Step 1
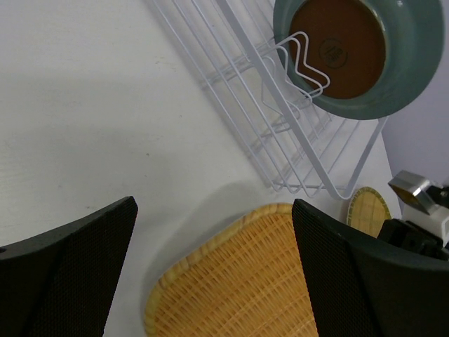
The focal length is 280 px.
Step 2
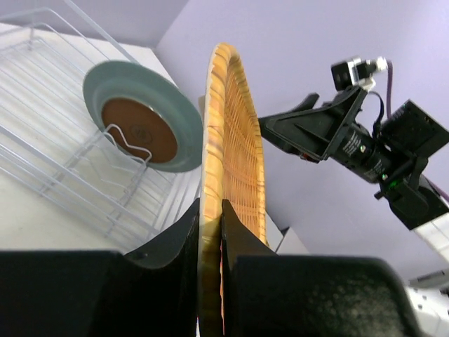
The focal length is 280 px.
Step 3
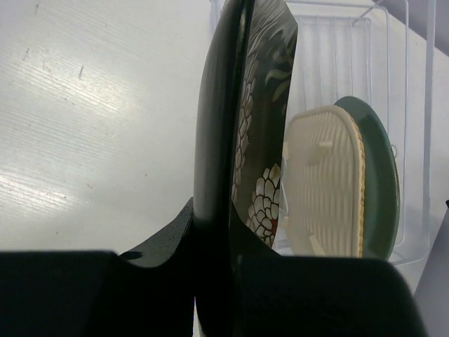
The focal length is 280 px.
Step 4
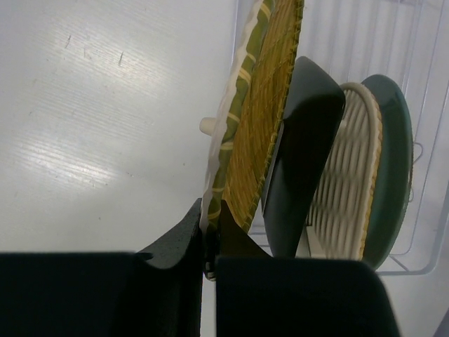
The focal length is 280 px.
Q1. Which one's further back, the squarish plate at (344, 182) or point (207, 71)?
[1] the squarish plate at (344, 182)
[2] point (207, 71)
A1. [2] point (207, 71)

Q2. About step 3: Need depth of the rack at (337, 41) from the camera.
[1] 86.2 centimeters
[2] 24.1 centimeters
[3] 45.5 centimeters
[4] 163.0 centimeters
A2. [3] 45.5 centimeters

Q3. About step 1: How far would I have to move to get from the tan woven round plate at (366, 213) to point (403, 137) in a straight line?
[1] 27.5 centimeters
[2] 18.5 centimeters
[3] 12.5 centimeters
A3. [1] 27.5 centimeters

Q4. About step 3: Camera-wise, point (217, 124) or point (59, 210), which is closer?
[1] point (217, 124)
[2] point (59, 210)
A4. [1] point (217, 124)

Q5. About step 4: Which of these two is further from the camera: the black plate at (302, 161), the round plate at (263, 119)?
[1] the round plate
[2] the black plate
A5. [2] the black plate

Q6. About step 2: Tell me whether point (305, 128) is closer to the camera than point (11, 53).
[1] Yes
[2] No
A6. [1] Yes

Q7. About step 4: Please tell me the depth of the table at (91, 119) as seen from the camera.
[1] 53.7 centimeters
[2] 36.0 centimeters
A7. [2] 36.0 centimeters

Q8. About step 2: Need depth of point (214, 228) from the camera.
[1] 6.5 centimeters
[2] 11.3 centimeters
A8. [2] 11.3 centimeters

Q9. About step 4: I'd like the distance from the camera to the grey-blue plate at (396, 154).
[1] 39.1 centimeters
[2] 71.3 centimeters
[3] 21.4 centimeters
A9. [3] 21.4 centimeters

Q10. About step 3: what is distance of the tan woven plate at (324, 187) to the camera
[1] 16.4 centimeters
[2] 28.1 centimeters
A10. [2] 28.1 centimeters

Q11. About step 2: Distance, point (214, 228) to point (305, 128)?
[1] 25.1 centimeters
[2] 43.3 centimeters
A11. [1] 25.1 centimeters

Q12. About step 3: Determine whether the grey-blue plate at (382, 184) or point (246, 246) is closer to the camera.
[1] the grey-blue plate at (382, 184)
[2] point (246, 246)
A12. [2] point (246, 246)

